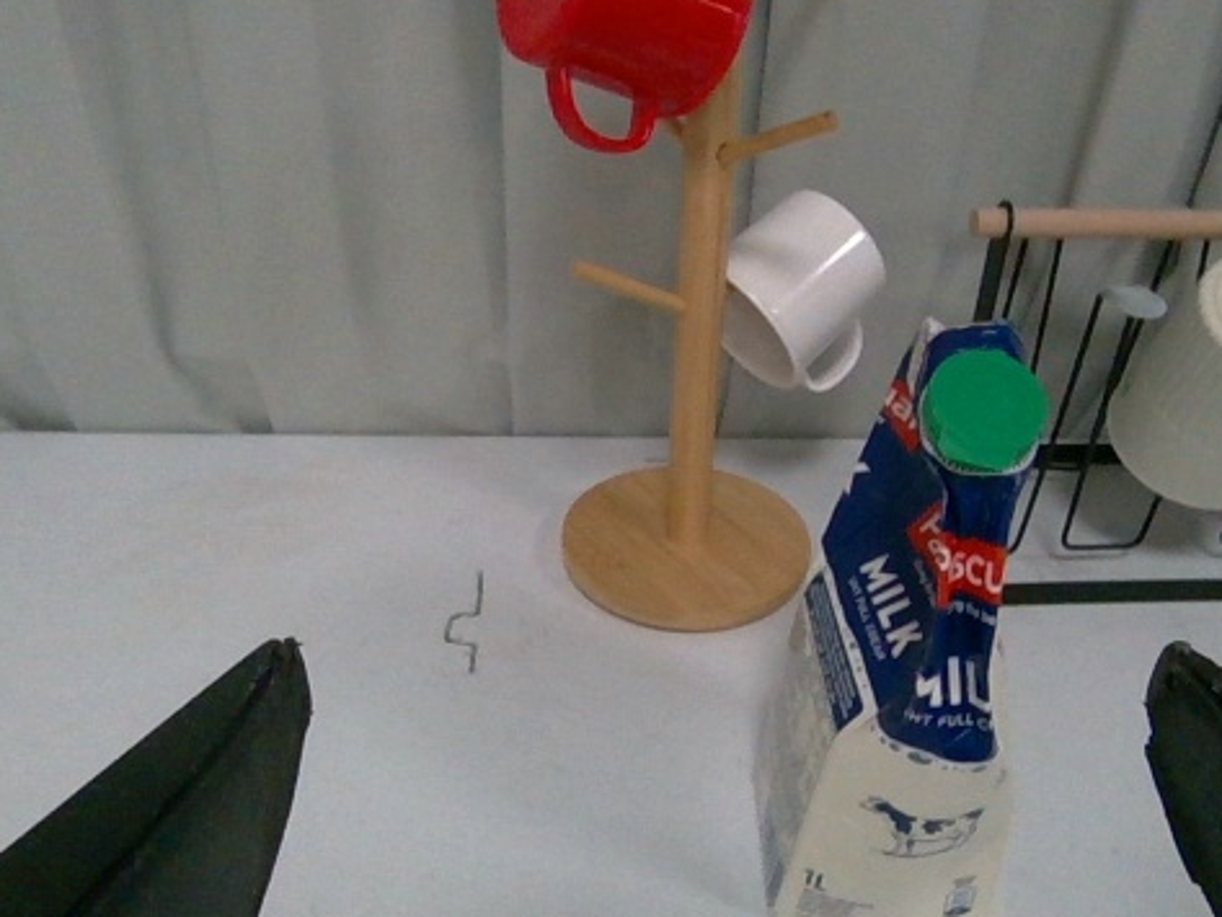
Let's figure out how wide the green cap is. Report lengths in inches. 1.2 in
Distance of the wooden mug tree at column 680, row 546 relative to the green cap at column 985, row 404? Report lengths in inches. 10.6 in
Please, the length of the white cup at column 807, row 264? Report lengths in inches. 3.6 in
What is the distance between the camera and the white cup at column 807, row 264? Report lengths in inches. 18.0 in
